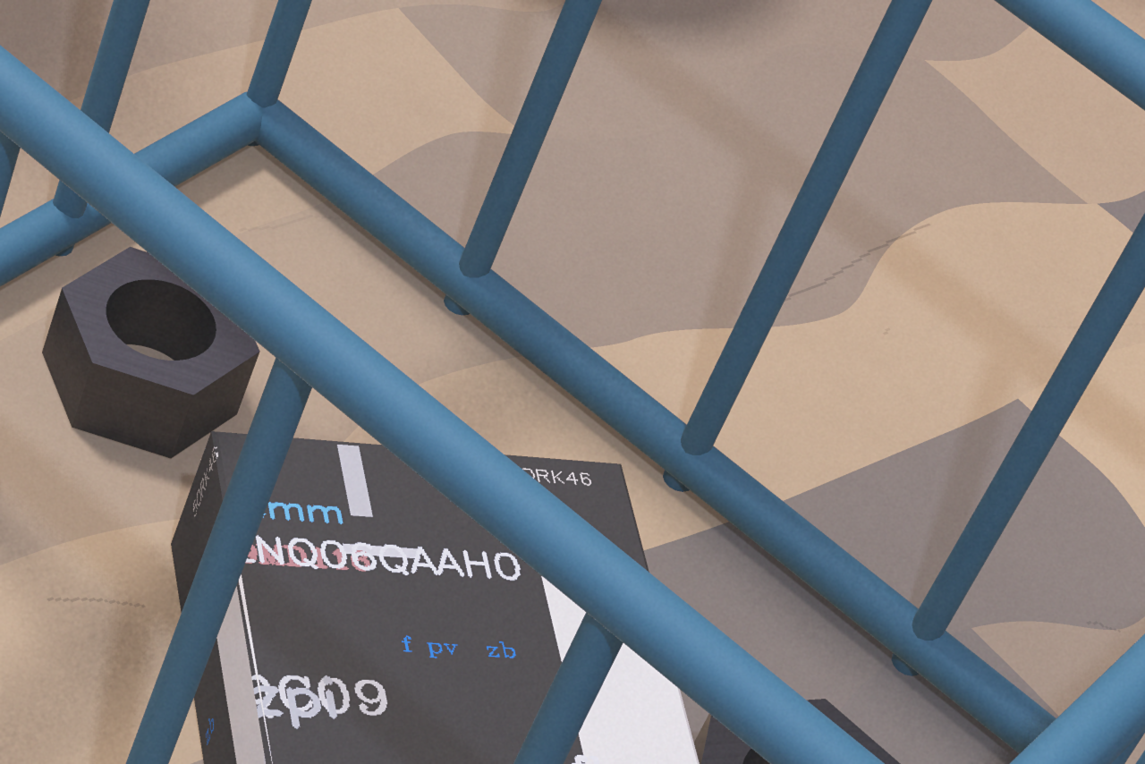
Prompt: how far is the nut at (137, 381) from the point at (562, 188) in real life
Use cm. Just the number.
Response: 13.0

Prompt: Compare the nut at (137, 381) with the point at (333, 330): which one is closer to the camera?
Response: point at (333, 330)

Prompt: Please compute the straight-line distance between the point at (31, 80) and the point at (449, 751). Use cm. Just the number.
Response: 14.4

Prompt: How far off is the point at (42, 67) from whoever took this picture, in cm? Just the number.
Response: 73.6

Prompt: Would you say the point at (562, 188) sits under 37 centimetres away from the camera?
Response: No.

